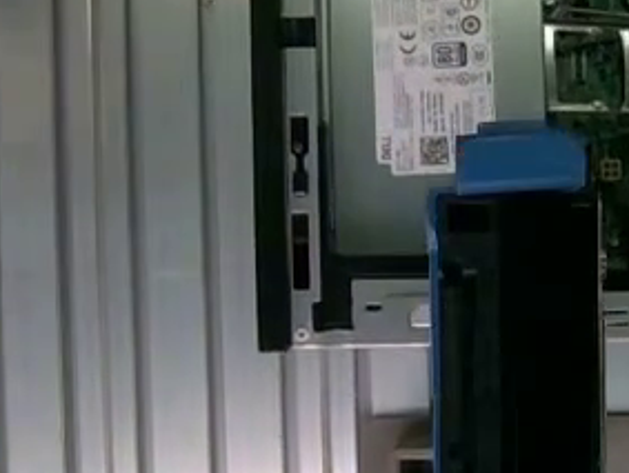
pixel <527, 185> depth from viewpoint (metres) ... 0.121
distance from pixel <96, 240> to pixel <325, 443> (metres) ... 0.164
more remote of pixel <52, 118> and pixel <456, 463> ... pixel <52, 118>
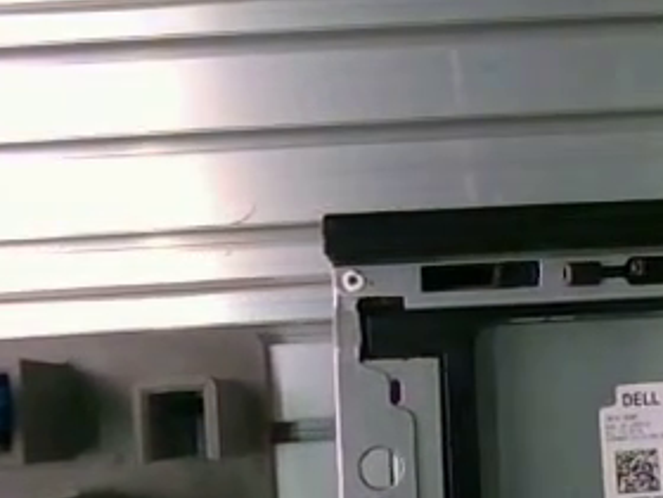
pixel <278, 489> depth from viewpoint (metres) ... 0.375
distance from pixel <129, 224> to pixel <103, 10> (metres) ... 0.089
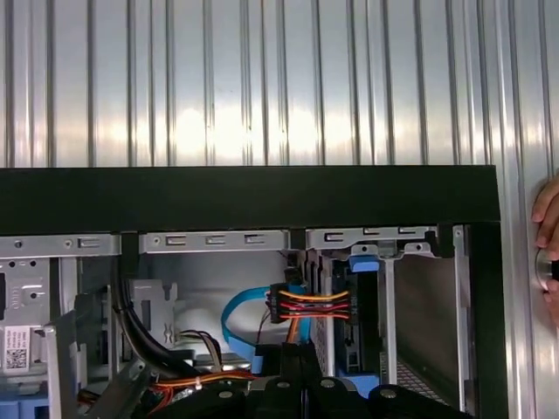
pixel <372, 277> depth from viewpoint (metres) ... 0.220
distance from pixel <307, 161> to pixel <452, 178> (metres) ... 0.191
